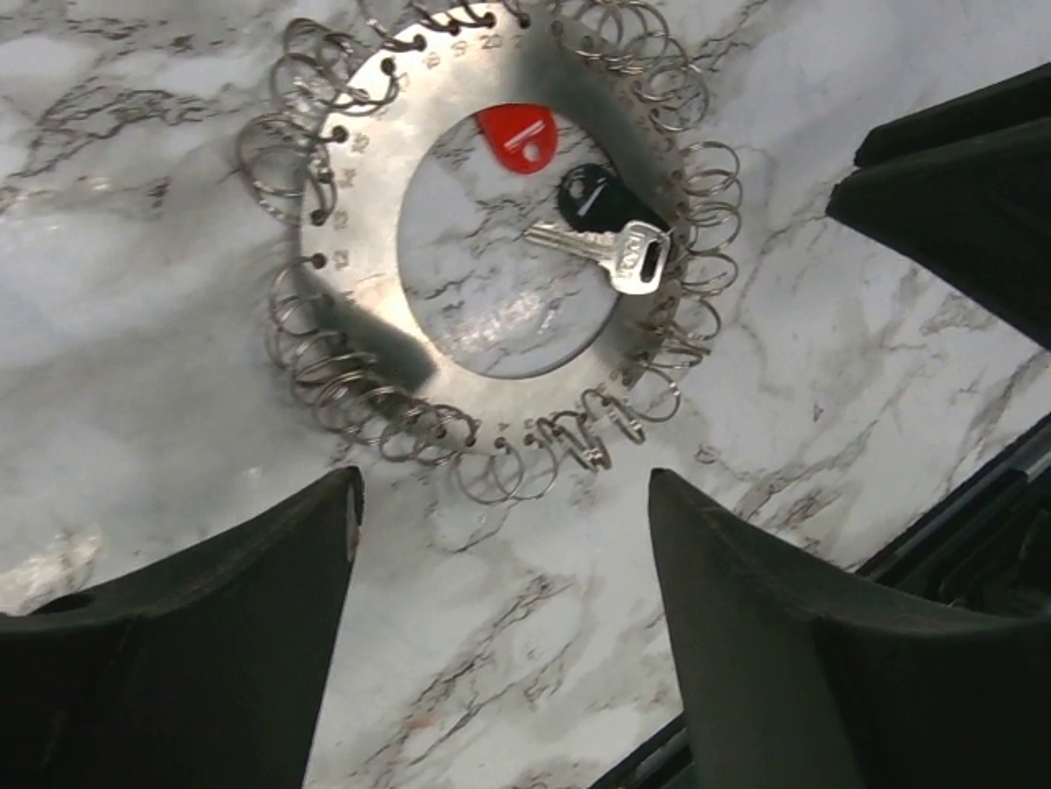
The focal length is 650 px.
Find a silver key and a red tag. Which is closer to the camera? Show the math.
Silver key: at (633, 253), depth ≈ 22.8 cm
Red tag: at (519, 132), depth ≈ 19.9 cm
Depths: 19.9 < 22.8
Closer: red tag
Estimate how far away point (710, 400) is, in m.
0.268
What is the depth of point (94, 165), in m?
0.153
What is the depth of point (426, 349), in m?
0.204
